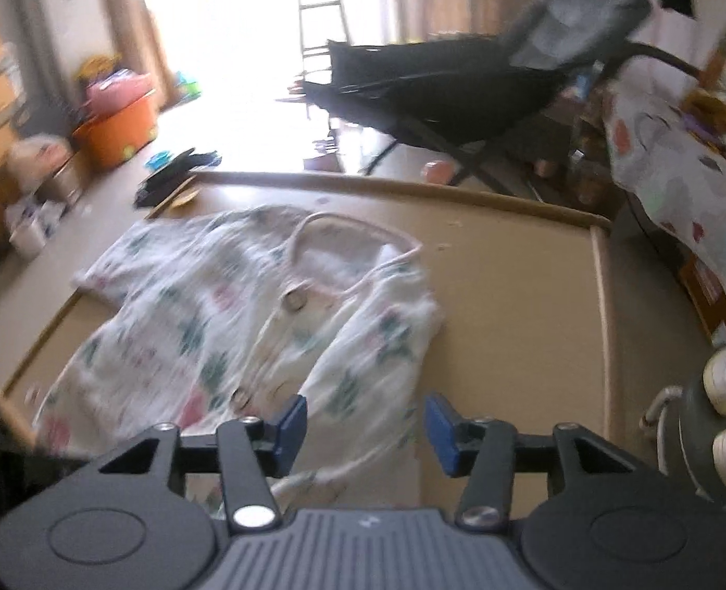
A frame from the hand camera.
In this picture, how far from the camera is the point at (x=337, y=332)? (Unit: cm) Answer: around 24.2 cm
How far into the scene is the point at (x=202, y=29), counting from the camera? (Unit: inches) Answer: around 92.5 in
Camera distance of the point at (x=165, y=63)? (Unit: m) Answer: around 2.350 m
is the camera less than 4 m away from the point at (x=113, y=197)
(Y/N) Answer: Y
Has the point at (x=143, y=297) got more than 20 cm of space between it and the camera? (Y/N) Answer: Y
